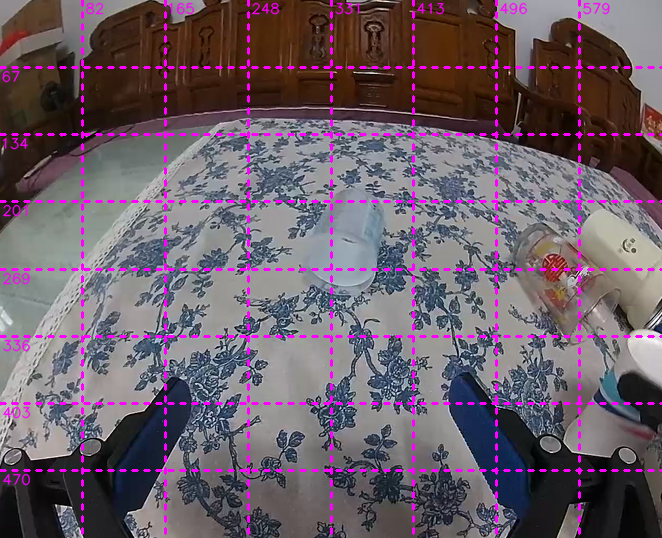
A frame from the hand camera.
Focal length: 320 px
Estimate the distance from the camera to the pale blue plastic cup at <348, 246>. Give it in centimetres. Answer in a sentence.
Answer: The pale blue plastic cup at <348, 246> sits about 23.8 centimetres away.
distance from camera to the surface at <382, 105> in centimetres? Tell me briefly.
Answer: 114.3 centimetres.
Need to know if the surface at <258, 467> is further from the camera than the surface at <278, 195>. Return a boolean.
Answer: false
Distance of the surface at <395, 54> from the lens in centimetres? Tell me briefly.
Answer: Somewhere near 104.3 centimetres.
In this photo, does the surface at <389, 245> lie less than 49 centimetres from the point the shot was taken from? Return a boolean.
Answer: true
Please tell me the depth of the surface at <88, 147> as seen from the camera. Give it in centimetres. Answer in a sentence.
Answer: It's 101.3 centimetres away.
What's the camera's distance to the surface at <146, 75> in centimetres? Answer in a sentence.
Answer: It's about 113.2 centimetres away.
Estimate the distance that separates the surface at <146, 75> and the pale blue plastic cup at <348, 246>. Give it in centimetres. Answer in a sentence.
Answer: They're about 155.1 centimetres apart.
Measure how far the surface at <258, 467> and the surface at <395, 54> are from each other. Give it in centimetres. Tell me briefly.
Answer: About 134.4 centimetres.
